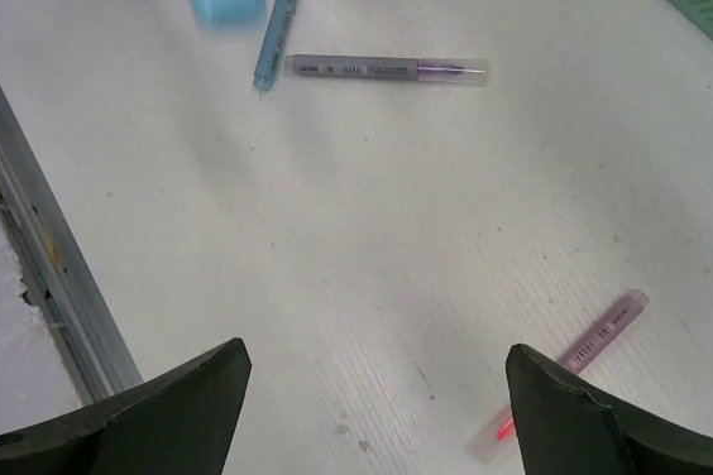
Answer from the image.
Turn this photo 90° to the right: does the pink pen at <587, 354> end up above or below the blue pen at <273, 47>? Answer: Below
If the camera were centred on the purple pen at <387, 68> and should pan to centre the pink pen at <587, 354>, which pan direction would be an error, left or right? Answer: Left
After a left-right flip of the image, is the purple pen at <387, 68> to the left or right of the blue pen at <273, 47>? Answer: Left
